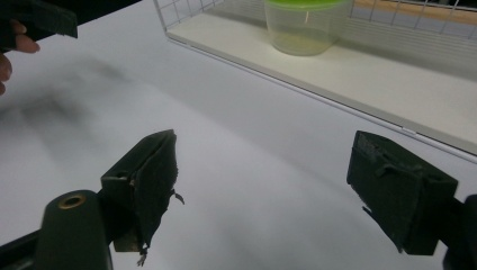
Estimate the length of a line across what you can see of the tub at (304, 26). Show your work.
True size ≈ 8.0 cm
Opposite edges: (268, 28), (341, 28)
Size in pixels = 341 - 268 = 73 px
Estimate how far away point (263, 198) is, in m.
0.176
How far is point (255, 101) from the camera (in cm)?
25.2
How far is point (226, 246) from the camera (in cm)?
15.6
